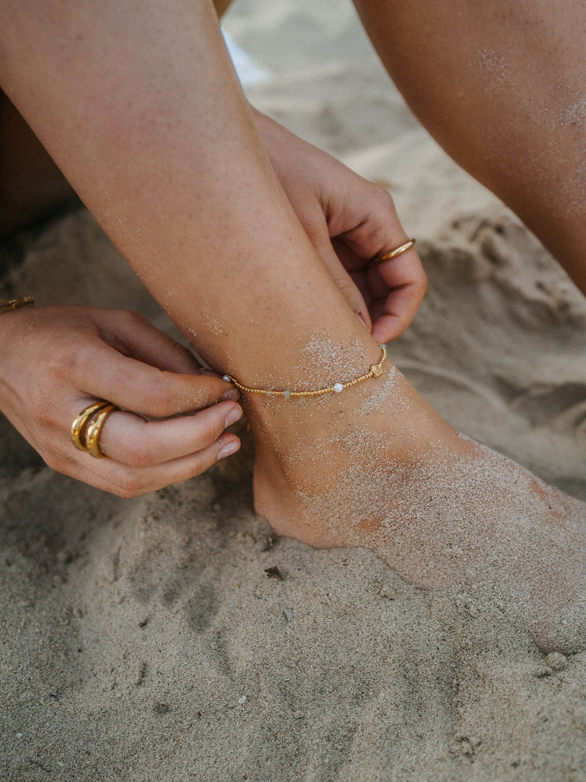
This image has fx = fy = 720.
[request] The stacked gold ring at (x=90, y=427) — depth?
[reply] 27.1 centimeters.
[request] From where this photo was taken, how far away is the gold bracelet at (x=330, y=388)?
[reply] 30.2 centimeters.
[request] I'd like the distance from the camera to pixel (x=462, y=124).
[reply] 35.7 centimeters.
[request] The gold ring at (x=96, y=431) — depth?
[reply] 27.0 centimeters.
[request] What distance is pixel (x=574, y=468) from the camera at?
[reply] 38.0 centimeters.
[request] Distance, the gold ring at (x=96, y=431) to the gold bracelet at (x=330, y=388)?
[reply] 9.6 centimeters.
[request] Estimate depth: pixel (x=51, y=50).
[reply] 24.9 centimeters.
